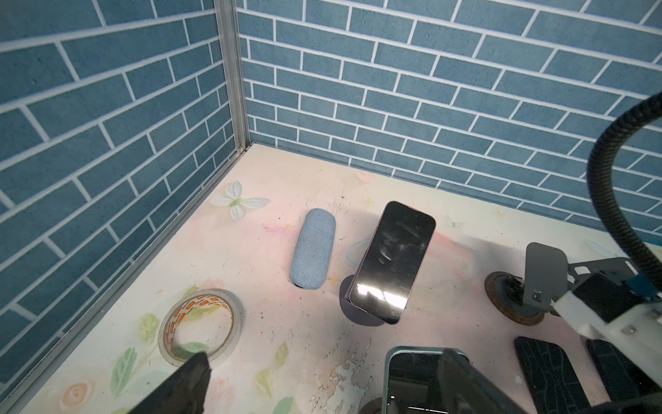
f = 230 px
Q1. Starting at the tape roll and applying the offset to the black phone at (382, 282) twice, on which side of the black phone do you land, left or right?
A. left B. right
A1. B. right

Q2. Imagine wiping the image blank with a sideways stroke beginning at the left border. Does the tape roll vanish ahead of the centre point?
A. yes B. no
A2. A. yes

